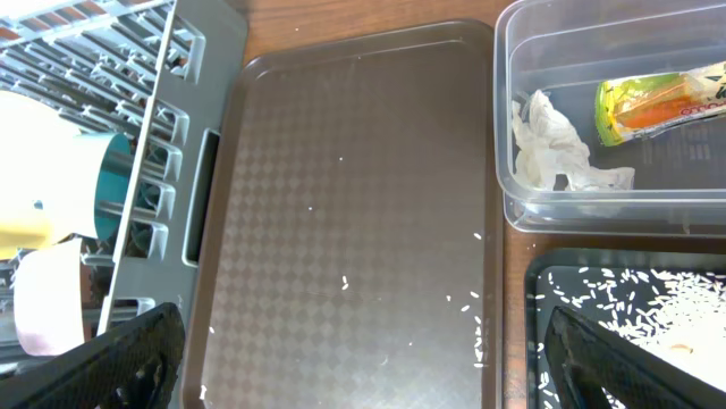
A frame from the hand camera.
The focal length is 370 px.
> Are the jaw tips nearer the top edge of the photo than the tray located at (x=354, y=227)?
No
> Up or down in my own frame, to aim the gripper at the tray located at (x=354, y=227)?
Down
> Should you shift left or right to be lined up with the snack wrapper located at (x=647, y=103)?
Right
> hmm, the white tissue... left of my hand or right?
Right
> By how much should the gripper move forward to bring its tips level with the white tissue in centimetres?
19.6cm
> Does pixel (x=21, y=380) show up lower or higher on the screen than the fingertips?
Lower
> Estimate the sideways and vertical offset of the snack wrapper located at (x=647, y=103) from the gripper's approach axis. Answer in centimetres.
Right 20.6cm, up 2.7cm
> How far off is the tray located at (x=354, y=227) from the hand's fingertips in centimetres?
25.1cm
